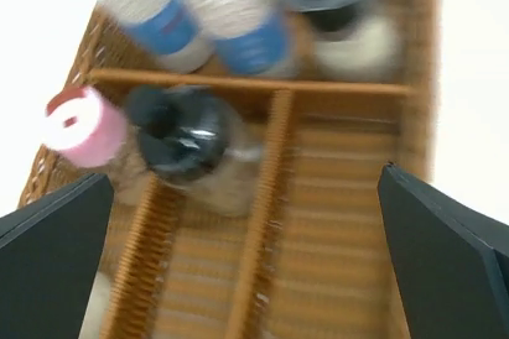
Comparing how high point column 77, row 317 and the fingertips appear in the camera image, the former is lower.
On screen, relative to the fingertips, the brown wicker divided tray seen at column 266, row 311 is lower.
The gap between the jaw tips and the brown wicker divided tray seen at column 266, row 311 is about 0.22 meters.
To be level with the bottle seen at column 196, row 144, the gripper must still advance 0.09 meters.
